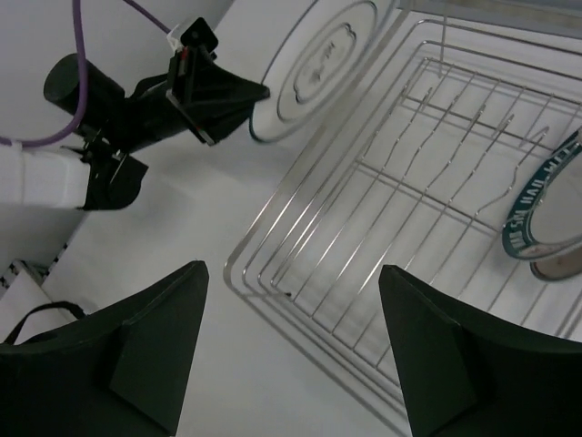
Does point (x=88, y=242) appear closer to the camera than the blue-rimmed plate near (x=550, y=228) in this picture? Nope.
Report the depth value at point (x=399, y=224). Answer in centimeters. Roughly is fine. 43 centimeters.
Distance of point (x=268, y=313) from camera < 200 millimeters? Nope.
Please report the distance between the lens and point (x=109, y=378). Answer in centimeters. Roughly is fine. 7 centimeters.
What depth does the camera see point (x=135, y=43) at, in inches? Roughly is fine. 27 inches.
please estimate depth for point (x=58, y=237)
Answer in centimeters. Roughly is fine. 74 centimeters.
